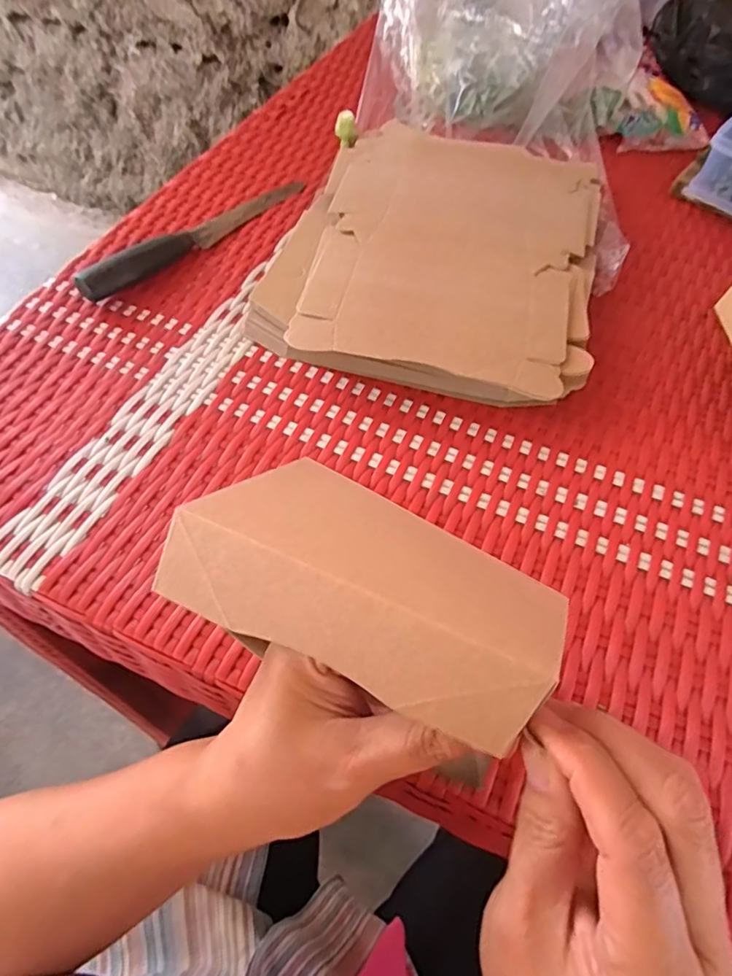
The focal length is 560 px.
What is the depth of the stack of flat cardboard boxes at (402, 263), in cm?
49.2
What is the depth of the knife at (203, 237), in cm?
50.5
